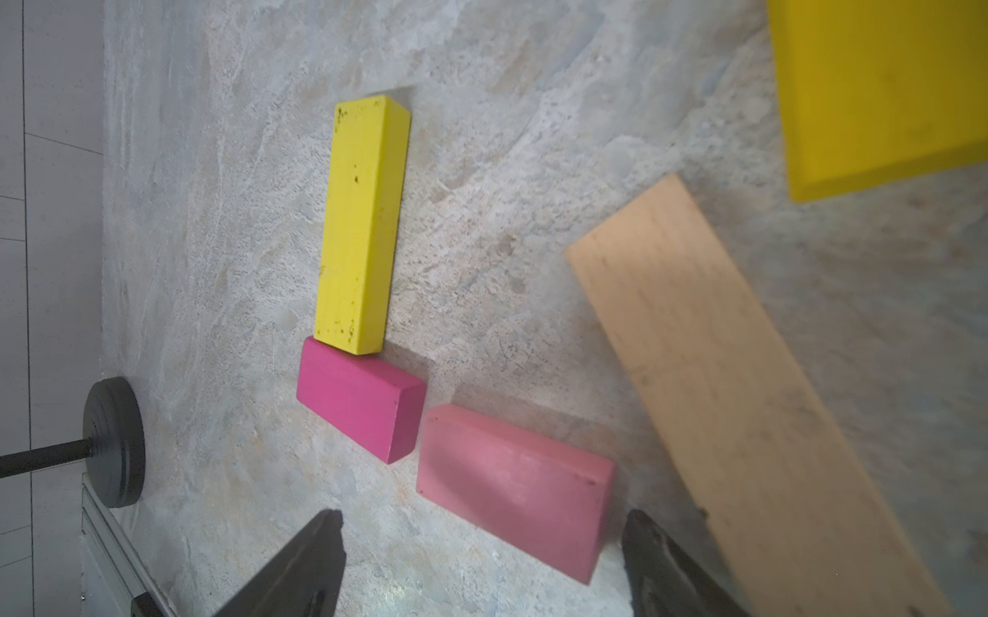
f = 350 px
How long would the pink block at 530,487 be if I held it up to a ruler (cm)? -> approximately 6.1cm
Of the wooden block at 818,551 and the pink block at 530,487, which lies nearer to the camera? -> the wooden block
